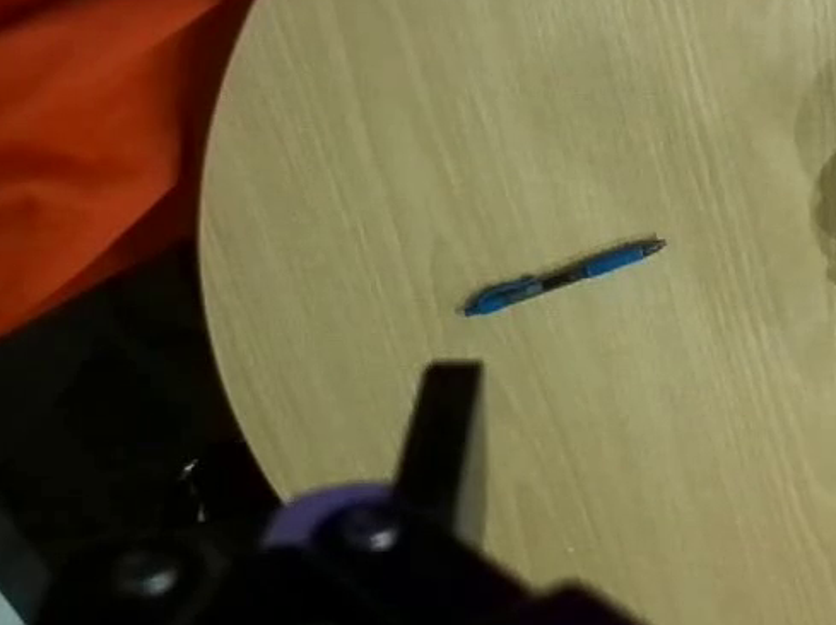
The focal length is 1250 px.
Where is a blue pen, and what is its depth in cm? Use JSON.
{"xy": [616, 258], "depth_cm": 80.0}
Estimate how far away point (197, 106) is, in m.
0.76
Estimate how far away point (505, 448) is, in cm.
91.0
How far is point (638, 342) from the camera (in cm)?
84.7
